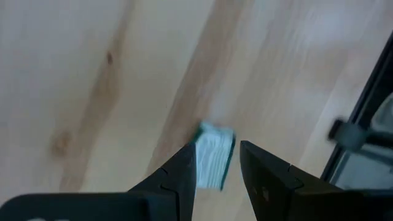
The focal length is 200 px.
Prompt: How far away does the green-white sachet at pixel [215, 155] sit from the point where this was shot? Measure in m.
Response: Estimated at 0.165 m.

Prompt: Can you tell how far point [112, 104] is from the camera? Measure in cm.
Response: The camera is 12.7 cm from point [112, 104].

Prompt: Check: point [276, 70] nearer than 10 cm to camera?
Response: No.

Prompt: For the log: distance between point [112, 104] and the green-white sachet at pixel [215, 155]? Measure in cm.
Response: roughly 8.8 cm

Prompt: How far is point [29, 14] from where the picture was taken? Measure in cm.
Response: That's 10.1 cm.

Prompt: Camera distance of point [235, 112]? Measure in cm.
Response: Close to 16.8 cm.

